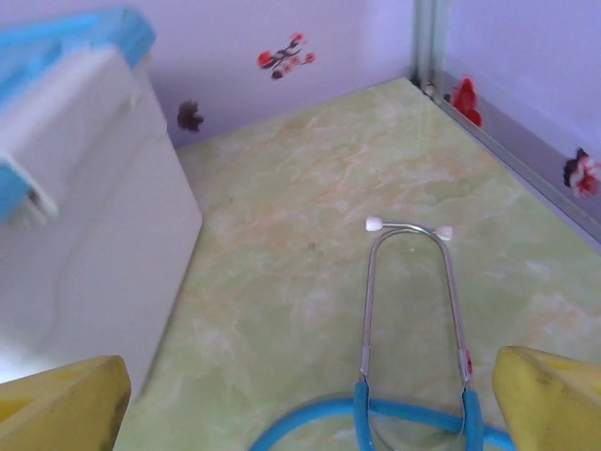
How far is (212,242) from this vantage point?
0.335 meters

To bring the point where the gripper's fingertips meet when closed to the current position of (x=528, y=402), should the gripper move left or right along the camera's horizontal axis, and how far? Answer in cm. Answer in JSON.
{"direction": "right", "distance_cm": 4.8}

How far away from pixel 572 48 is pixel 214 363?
37.7 centimetres

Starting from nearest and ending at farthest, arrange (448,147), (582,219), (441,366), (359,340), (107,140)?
(107,140) → (441,366) → (359,340) → (582,219) → (448,147)

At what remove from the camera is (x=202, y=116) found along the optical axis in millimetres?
461

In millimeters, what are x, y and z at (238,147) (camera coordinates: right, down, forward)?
(-77, -94, 434)

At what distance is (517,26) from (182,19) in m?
0.334

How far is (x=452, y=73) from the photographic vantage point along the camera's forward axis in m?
0.464

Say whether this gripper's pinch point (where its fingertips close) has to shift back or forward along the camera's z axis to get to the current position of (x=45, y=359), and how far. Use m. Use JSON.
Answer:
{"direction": "forward", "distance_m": 0.078}

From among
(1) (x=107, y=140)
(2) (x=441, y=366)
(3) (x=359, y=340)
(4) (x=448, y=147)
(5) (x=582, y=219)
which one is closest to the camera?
(1) (x=107, y=140)

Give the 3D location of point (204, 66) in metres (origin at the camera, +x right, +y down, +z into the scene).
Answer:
(-0.114, -0.185, 0.421)

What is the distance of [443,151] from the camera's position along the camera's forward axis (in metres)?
0.361

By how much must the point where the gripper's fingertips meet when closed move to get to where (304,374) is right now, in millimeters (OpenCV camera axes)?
(-1, 61, 147)

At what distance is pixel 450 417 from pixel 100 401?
0.186m

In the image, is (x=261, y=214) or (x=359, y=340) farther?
(x=261, y=214)

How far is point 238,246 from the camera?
0.327 metres

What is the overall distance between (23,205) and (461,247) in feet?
0.896

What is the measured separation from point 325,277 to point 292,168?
144mm

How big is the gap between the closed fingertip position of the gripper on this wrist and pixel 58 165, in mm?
138

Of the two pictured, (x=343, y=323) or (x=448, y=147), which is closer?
(x=343, y=323)

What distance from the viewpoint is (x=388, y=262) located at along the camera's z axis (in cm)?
28.5

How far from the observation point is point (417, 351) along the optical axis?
235 mm

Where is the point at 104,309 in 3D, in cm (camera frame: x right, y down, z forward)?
(-11.5, 4.8, 21.0)

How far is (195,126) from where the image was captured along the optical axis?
0.467 m

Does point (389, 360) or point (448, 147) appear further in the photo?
point (448, 147)

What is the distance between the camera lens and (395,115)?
1.370 ft

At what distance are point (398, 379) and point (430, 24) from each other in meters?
0.413
